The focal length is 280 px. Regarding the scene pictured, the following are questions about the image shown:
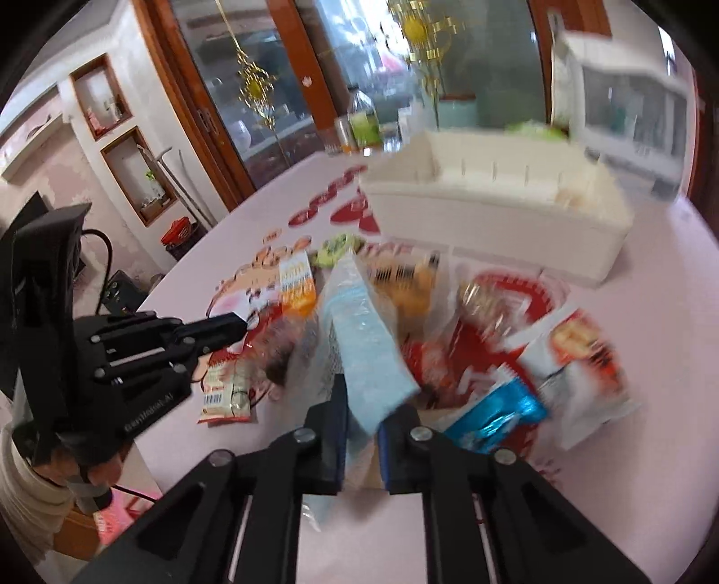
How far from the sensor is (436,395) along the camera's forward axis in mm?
196

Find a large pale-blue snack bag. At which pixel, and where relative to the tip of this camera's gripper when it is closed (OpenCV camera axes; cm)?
(366, 355), offset (0.2, -1.7, -1.3)

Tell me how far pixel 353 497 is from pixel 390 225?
29.2cm

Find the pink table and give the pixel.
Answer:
[665, 265]

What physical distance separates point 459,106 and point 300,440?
24.53 inches

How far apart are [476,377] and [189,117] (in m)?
1.482

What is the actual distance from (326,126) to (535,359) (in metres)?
0.845

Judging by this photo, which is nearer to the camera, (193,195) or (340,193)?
(340,193)

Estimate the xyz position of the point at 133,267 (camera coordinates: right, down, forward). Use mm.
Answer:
(-1415, -262, 1265)

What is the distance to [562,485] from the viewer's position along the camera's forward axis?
0.125 metres

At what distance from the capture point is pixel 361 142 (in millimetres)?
626

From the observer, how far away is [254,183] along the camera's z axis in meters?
1.184

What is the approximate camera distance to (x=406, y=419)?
0.298 feet

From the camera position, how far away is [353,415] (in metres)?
0.101

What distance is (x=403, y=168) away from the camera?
37.1cm

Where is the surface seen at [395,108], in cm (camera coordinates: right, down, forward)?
(9.4, -54.3, 59.2)

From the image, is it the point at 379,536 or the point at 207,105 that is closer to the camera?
the point at 379,536

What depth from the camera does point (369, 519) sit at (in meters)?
0.154
